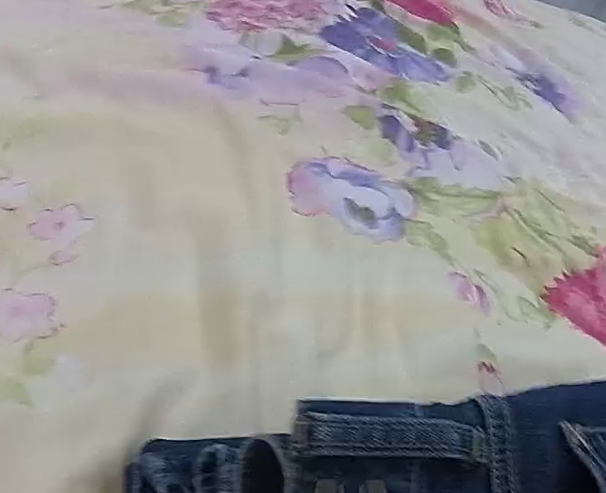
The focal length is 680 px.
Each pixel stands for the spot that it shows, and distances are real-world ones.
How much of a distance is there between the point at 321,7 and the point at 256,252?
1.016 ft

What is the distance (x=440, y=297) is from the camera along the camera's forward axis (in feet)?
1.110

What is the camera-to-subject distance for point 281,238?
0.331m

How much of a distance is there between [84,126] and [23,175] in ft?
0.172

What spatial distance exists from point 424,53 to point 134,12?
0.244 metres

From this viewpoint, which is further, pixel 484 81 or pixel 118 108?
pixel 484 81

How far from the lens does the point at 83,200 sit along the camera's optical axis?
312mm

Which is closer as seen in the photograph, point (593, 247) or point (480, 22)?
point (593, 247)

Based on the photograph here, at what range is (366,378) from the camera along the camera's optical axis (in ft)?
0.935

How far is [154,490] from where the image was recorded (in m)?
0.215

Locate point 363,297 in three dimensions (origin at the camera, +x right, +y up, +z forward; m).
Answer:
(0.028, -0.024, 0.320)

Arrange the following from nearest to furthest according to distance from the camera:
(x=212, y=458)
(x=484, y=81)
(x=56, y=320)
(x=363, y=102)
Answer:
(x=212, y=458)
(x=56, y=320)
(x=363, y=102)
(x=484, y=81)

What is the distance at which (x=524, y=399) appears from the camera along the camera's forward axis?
0.765 ft

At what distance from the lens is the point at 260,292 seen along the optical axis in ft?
0.992

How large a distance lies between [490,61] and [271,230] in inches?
14.97

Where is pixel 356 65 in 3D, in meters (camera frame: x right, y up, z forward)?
(0.037, 0.135, 0.493)

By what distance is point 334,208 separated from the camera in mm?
360

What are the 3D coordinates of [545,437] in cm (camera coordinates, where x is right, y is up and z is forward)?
(8.5, -6.6, 22.3)

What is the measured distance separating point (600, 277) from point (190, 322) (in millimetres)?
261

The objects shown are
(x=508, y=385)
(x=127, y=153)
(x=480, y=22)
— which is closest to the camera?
(x=508, y=385)

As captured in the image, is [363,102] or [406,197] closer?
[406,197]

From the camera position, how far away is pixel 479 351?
31.6 centimetres
